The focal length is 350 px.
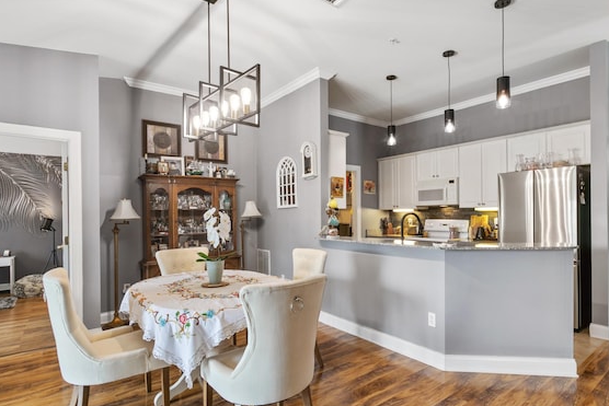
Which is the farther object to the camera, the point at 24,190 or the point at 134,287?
the point at 24,190

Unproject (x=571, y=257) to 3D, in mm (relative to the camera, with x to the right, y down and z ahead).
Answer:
(2116, 434, 2668)

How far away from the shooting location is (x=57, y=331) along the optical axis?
190 centimetres

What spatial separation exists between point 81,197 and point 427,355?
12.1 feet

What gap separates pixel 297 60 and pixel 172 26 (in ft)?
4.28

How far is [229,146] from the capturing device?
5.27 metres

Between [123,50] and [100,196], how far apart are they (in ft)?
5.62

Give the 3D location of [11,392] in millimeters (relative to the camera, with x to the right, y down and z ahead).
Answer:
(-2115, 1374, 2620)

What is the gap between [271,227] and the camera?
16.8 ft

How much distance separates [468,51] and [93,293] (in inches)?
186

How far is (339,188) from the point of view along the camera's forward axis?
189 inches

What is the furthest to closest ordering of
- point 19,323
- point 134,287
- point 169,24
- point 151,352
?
point 19,323, point 169,24, point 134,287, point 151,352

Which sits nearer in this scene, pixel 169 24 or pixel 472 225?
pixel 169 24

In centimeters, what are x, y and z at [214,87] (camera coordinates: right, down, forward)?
(-67, -86, 267)

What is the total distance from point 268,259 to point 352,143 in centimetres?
238

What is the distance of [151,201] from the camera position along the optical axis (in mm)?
4524

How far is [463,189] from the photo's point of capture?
4.94 m

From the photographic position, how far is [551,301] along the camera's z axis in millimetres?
2663

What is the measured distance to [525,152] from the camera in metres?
4.31

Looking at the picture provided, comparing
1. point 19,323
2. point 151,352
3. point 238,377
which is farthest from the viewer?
point 19,323

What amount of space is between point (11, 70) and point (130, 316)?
2.89 m

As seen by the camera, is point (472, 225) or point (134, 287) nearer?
point (134, 287)

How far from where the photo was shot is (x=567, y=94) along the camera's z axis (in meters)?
4.14
